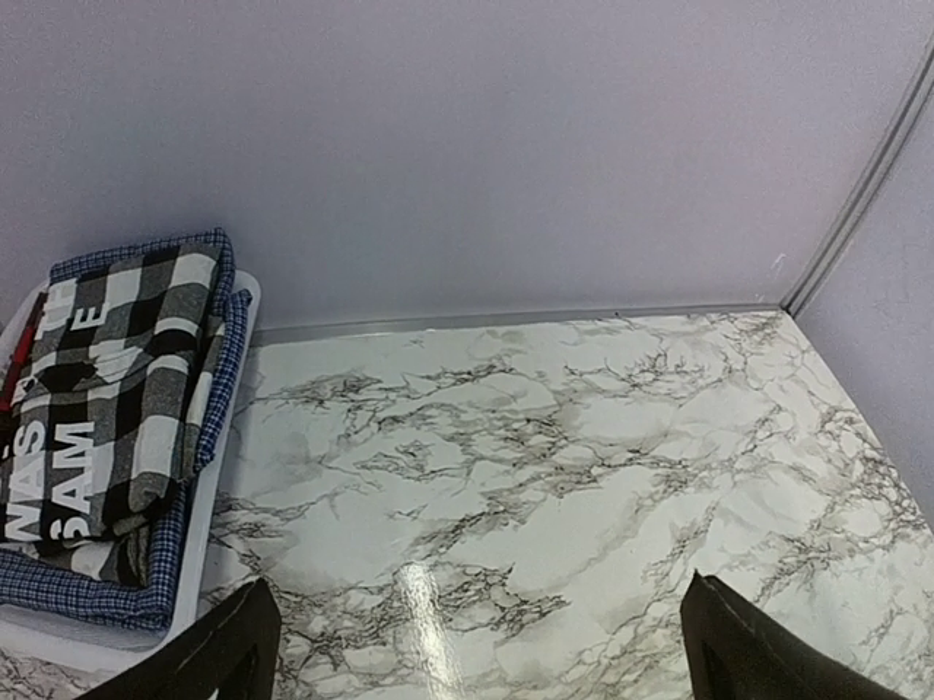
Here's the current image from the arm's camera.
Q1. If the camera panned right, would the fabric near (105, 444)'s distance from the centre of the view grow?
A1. yes

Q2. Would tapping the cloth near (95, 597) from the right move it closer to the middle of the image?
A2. no

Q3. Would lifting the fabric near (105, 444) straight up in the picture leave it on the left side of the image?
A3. yes

